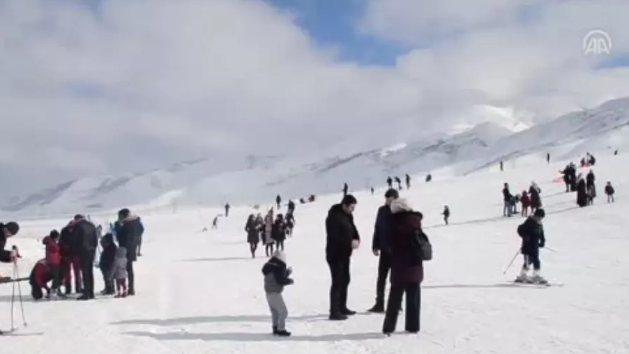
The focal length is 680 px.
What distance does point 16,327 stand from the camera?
35.3 feet

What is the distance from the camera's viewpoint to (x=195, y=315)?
11.2 m

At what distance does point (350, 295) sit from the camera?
527 inches

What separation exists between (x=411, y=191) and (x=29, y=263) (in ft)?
105

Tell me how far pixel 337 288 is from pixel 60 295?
757 cm

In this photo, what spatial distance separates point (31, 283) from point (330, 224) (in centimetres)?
806

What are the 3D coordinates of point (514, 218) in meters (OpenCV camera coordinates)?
(9.76, 2.03, 33.17)

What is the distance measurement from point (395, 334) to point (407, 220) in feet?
4.95

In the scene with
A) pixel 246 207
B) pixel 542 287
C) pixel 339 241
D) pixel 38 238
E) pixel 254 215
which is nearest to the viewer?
pixel 339 241

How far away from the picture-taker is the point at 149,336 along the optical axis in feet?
30.4

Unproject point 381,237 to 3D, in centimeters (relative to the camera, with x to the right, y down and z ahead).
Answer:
(100, 91, 1020)

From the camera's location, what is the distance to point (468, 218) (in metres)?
36.4

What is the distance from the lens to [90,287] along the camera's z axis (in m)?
14.0

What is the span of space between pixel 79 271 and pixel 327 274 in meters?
6.43

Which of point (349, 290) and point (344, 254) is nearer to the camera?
point (344, 254)

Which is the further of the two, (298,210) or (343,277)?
(298,210)

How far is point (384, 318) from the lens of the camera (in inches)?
370

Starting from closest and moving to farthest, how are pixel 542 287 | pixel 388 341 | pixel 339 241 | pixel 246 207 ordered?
pixel 388 341 → pixel 339 241 → pixel 542 287 → pixel 246 207

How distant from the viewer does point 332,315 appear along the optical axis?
33.1ft

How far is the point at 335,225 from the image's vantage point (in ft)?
32.9

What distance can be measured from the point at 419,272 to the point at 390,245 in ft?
2.57

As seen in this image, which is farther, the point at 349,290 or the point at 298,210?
the point at 298,210

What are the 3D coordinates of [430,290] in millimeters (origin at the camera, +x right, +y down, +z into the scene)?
(2321, 2283, 13551)
